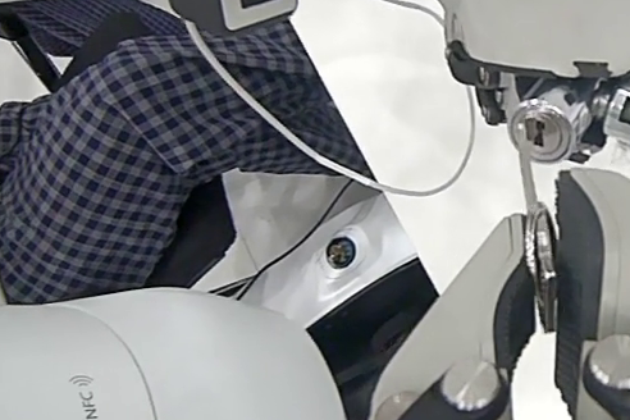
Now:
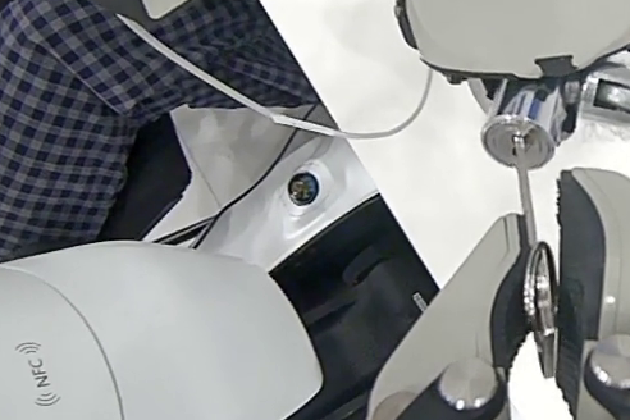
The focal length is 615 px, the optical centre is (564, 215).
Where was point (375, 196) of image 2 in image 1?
[412, 261]
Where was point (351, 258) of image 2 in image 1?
[382, 322]
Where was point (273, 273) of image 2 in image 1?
[308, 329]
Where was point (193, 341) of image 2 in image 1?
[232, 387]
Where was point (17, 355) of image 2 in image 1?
[69, 387]
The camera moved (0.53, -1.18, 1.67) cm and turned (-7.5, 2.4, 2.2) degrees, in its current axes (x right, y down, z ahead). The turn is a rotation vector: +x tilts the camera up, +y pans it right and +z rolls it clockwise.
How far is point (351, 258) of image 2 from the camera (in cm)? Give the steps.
Same point in image 1: (382, 322)
Lens distortion: small
Corrected for the turn = (382, 322) rotated by (7.5, -2.4, -2.2) degrees = (359, 249)
Shift in y = 249 - 258 = -9 px, too small to triangulate
Depth by eye ≈ 91.2 cm
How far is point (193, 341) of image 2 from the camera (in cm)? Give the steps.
Same point in image 1: (232, 387)
Lens distortion: small
Corrected for the turn = (232, 387) rotated by (7.5, -2.4, -2.2) degrees = (214, 319)
Shift in y = 319 - 341 = -22 px
Pixels from centre = 319 - 215 = 104 px
Depth = (focal length · move down - pixels from centre · move ahead) / shift = (615 · (-1.18) - 104 · 1.67) / (-22) = (-725.7 - 173.68) / (-22) = -899.38 / (-22) = 40.9 cm
